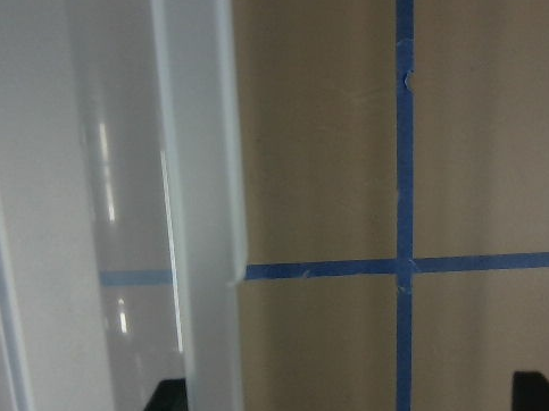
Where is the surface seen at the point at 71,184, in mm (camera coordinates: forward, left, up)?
(322, 120, 13)

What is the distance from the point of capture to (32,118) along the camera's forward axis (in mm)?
312

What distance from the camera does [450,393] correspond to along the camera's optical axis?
35.2 cm

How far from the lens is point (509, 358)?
34.4cm

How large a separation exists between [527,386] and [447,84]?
0.207 metres

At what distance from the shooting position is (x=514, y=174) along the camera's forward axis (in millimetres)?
312

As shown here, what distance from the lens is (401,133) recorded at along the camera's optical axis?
12.13 inches

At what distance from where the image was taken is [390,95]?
0.303 metres

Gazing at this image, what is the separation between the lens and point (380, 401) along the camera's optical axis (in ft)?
1.164

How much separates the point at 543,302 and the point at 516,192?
78 mm

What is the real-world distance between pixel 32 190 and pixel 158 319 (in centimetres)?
10.9

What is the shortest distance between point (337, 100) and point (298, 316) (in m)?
0.139

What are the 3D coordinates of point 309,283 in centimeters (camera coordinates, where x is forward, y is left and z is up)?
(33.5, -2.2, -4.9)

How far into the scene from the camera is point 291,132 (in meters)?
0.310

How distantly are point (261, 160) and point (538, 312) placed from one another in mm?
204

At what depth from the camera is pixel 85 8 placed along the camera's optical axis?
0.296 meters

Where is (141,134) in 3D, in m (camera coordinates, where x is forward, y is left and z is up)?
(0.313, 0.077, 0.041)

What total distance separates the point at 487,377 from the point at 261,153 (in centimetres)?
21.2
